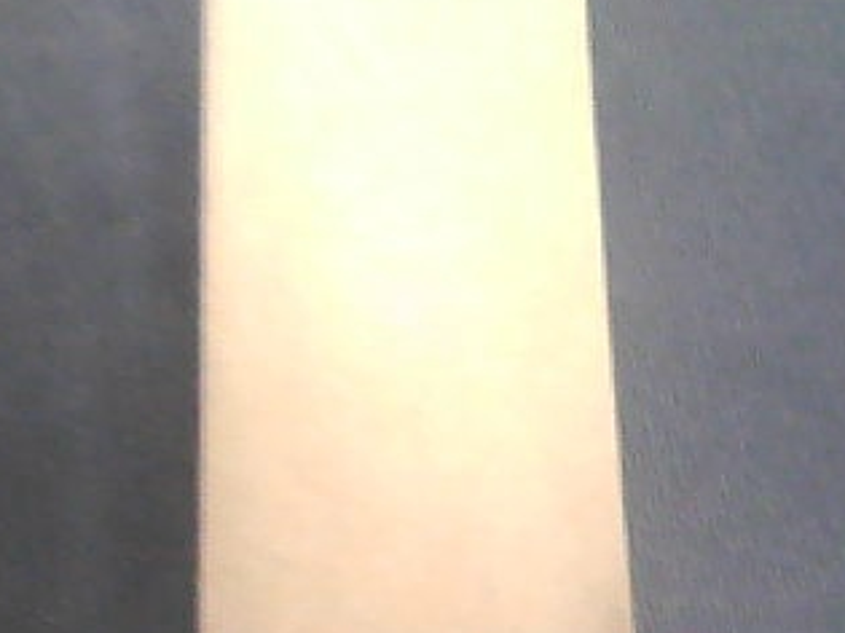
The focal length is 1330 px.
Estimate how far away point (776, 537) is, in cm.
30.7
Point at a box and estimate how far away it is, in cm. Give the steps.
Position in the image: (409, 481)
Endpoints: (199, 506), (621, 506)
Span in the image = 621 − 199 = 422 px
Actual span ≈ 5.0 cm
Distance = focal length × actual span ÷ span in the image = 1330 × 5.0 ÷ 422 = 15.8 cm
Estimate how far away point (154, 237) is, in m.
0.310
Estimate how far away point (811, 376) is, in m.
0.319
